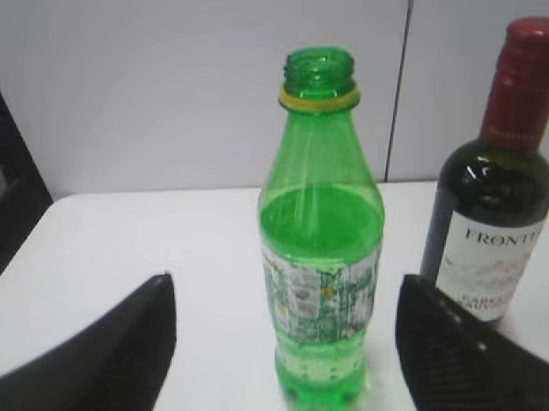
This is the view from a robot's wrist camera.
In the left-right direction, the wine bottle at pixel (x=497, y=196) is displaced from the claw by 11.6 centimetres right.
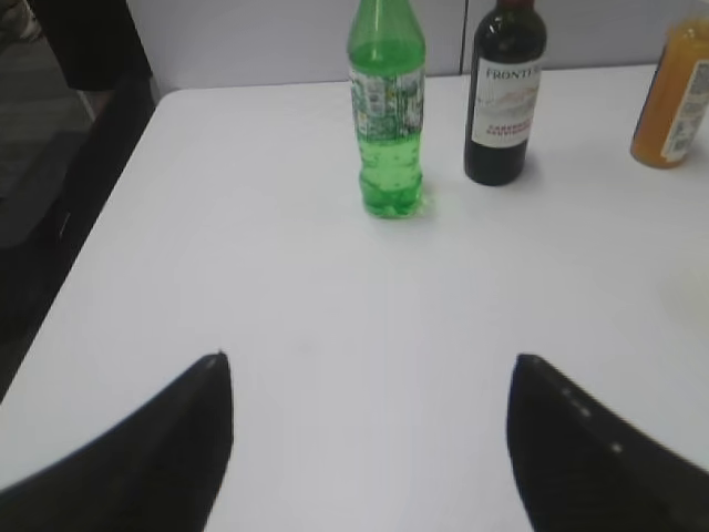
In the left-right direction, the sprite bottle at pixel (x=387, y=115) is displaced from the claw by 1.9 centimetres right.
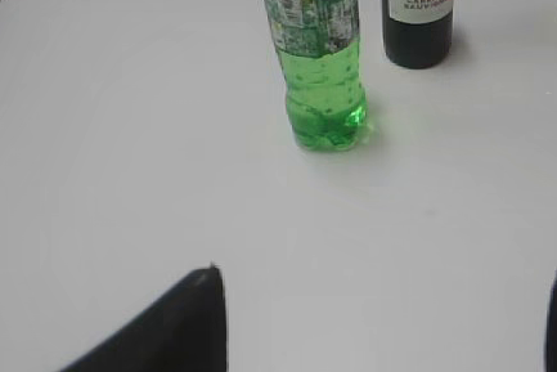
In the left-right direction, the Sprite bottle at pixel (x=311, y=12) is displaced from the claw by 4.2 centimetres left.
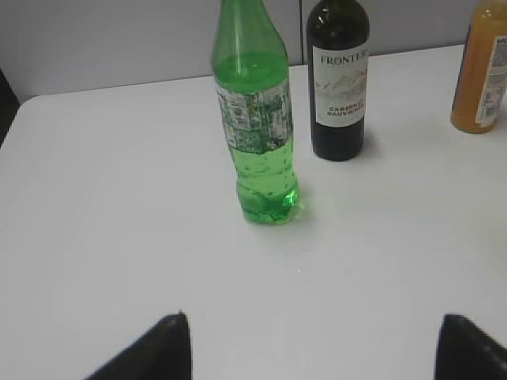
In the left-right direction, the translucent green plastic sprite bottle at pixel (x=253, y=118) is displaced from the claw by 4.5 centimetres left.
